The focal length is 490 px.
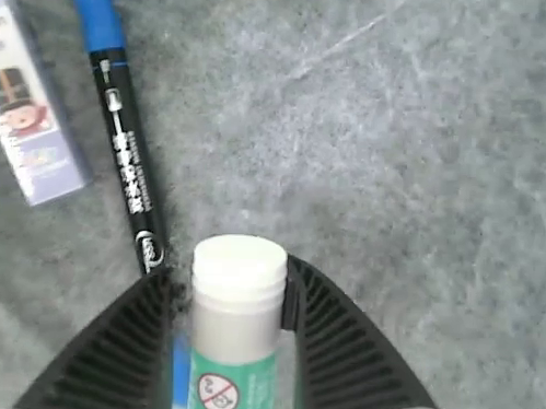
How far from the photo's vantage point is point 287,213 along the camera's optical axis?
16.6 cm

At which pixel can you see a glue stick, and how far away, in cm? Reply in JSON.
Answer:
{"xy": [232, 363], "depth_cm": 11.5}

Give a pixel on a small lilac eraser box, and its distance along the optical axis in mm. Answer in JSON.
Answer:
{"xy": [18, 92], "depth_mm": 138}

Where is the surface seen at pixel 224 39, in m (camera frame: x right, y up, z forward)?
(-0.015, 0.052, 0.154)

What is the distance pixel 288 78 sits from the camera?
0.516 ft

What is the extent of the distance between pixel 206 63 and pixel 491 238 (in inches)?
4.52

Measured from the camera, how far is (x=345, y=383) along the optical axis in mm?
91

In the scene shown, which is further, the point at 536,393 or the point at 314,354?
the point at 536,393

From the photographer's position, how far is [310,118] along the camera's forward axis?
160 mm

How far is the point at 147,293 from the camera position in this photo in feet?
0.372

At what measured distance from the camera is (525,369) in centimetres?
18.7

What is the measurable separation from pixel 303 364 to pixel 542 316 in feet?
0.418

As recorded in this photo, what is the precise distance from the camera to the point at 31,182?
0.144 m

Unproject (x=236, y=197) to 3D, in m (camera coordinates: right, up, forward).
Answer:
(-0.012, 0.002, 0.163)

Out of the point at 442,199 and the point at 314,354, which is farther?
the point at 442,199

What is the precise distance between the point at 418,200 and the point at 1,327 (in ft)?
0.480

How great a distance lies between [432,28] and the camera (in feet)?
0.522

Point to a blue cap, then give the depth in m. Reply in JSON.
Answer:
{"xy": [99, 9], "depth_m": 0.144}

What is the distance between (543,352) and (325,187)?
0.105 metres
